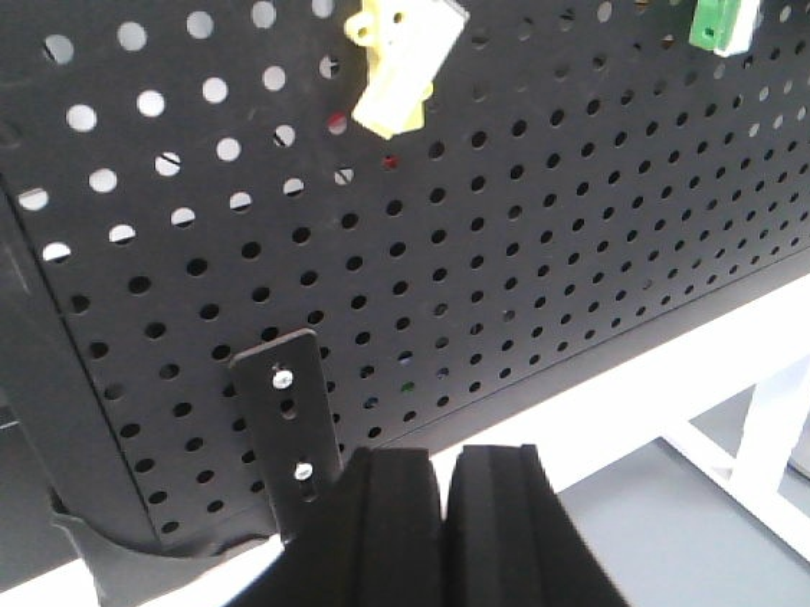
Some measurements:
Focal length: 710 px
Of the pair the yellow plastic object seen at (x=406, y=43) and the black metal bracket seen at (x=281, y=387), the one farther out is the black metal bracket.
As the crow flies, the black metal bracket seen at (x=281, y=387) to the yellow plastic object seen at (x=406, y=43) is 116 mm.
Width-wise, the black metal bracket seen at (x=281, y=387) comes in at 28 mm.
